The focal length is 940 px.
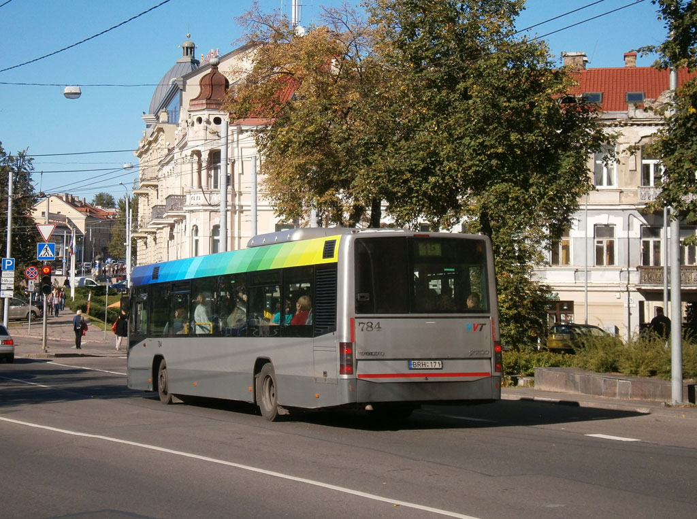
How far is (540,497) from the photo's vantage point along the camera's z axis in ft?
27.3

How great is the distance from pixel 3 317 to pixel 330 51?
3014 centimetres

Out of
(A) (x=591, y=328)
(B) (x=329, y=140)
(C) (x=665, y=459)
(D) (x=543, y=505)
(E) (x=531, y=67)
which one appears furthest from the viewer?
(A) (x=591, y=328)

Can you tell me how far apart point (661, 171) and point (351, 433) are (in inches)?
281

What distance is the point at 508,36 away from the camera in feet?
67.6

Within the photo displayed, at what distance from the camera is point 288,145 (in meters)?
25.2

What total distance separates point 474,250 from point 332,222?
43.5ft

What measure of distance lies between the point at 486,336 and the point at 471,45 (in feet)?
29.6

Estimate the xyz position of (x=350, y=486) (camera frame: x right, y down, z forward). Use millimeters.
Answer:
(23, 2145, 8906)

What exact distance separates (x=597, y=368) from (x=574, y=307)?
96.8ft

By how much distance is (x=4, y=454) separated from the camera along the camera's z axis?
36.7ft

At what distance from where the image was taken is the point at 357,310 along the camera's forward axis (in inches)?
506

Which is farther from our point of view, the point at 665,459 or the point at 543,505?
the point at 665,459

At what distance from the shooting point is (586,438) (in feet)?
41.6

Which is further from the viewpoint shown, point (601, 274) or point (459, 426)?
point (601, 274)

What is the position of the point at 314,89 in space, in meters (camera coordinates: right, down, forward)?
(-0.94, -4.63, 25.61)

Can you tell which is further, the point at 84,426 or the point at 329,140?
the point at 329,140

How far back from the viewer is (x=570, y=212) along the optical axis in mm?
21750

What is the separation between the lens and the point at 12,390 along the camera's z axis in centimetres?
2169

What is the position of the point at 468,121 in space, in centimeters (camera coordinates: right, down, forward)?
(253, -291, 1984)

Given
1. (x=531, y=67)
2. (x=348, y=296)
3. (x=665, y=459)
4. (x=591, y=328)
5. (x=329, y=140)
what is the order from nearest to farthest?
(x=665, y=459) → (x=348, y=296) → (x=531, y=67) → (x=329, y=140) → (x=591, y=328)

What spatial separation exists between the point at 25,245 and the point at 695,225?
2270 inches

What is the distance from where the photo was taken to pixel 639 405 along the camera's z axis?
662 inches
